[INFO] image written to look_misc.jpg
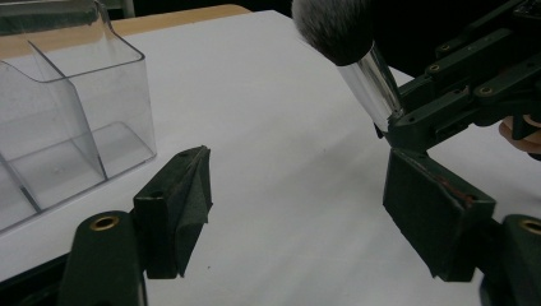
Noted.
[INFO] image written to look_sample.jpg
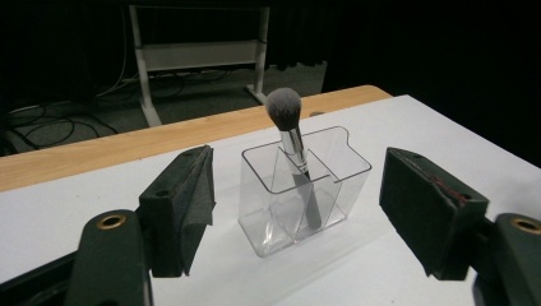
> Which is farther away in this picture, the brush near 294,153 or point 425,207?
The brush near 294,153
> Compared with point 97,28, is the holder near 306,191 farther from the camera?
No
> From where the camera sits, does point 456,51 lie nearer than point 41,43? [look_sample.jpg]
Yes
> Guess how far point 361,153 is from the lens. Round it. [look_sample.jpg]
0.45 m
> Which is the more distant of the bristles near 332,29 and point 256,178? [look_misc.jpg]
Point 256,178
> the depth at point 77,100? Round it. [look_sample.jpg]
1.39 m
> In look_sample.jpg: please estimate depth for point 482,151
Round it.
0.51 m
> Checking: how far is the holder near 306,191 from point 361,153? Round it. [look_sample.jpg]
0.24 m
